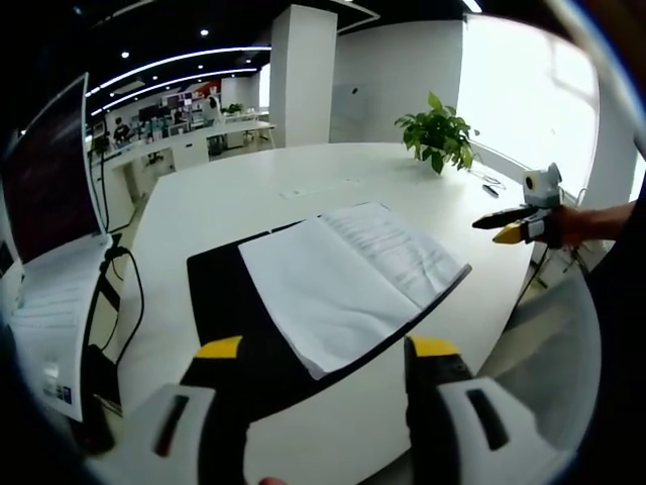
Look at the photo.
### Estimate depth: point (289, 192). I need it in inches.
23.4

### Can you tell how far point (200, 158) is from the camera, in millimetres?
1852

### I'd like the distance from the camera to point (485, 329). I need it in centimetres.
25.4

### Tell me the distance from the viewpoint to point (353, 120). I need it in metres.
3.047

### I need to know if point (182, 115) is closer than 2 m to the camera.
no

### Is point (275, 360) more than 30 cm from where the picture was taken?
no

